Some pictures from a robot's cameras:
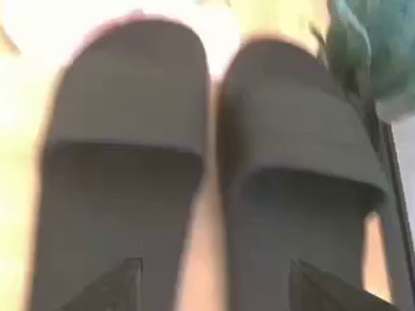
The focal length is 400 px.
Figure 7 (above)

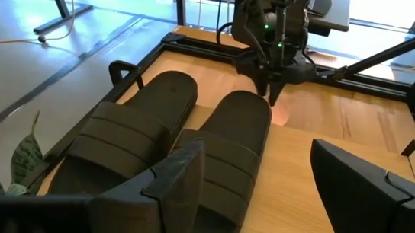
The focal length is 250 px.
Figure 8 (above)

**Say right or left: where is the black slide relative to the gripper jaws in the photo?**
left

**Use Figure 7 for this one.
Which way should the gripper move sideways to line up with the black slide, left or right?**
right

